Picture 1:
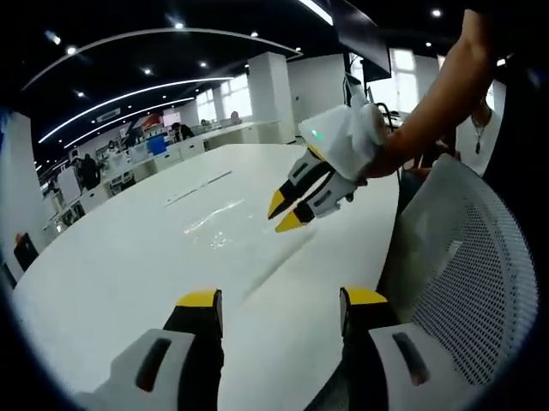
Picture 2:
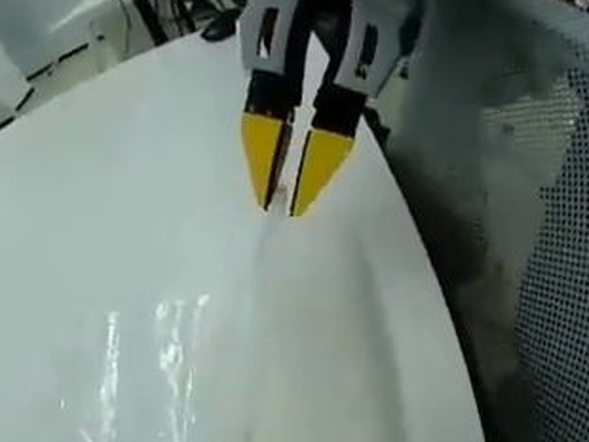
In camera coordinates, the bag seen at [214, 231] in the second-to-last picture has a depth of 37 centimeters.
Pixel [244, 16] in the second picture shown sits 19 centimeters from the camera.
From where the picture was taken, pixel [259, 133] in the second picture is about 20 centimeters away.
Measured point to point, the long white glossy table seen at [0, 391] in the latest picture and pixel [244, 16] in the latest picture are 36 centimeters apart.
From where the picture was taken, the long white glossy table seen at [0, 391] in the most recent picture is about 27 centimeters away.
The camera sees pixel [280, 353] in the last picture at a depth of 24 centimeters.
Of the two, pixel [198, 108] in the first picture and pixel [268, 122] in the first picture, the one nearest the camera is pixel [268, 122] in the first picture.
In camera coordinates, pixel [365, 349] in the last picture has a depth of 23 centimeters.
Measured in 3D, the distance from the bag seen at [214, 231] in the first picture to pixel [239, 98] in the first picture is 609 centimeters.
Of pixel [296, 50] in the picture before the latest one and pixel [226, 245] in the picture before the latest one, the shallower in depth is pixel [226, 245] in the picture before the latest one.
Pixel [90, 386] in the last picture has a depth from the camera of 26 centimeters.
